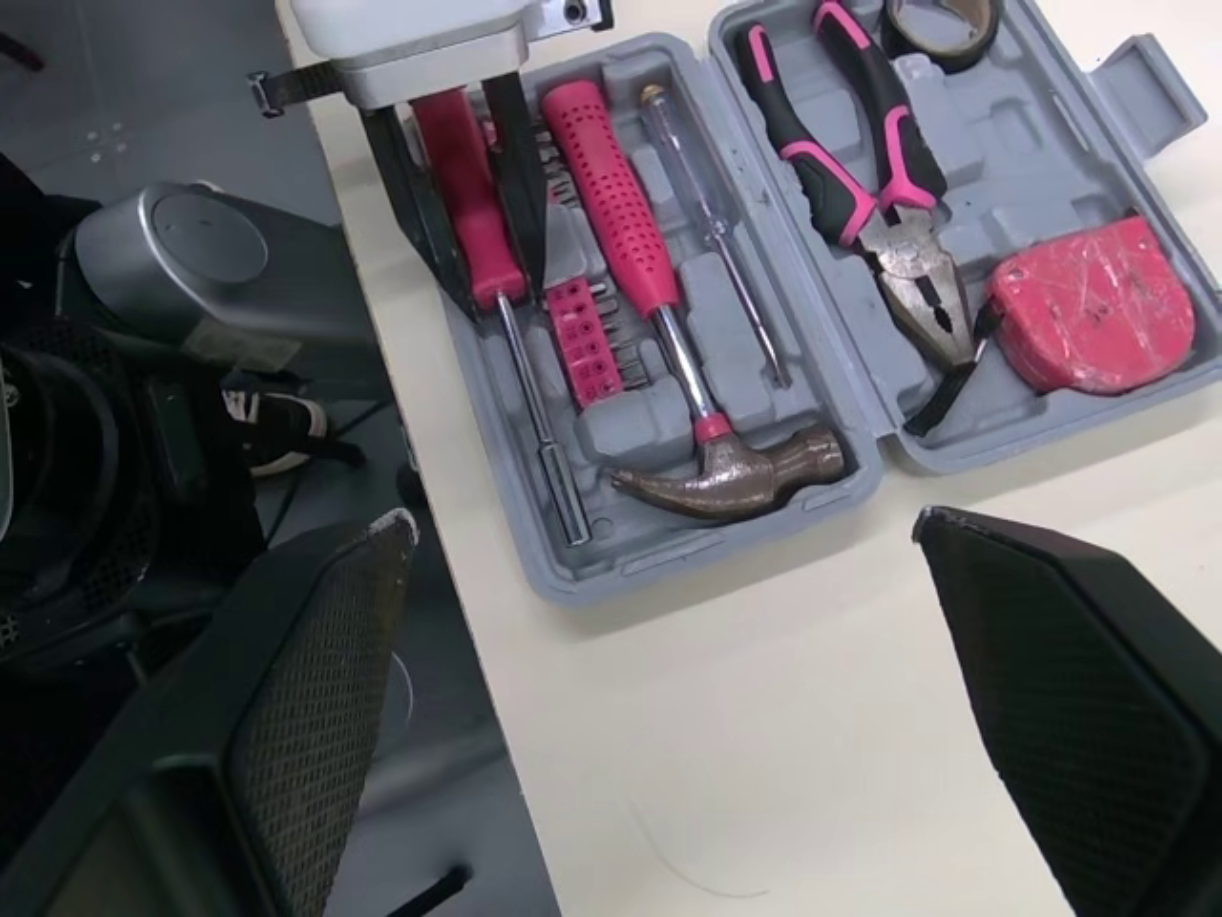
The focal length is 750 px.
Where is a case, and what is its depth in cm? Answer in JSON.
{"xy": [1041, 144], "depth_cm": 27.0}
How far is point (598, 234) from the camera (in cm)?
27.1
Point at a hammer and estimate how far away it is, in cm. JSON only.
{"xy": [745, 482], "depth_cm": 23.9}
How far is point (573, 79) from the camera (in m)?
0.29
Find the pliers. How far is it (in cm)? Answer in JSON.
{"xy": [888, 228], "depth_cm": 26.1}
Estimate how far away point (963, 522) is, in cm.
9.0
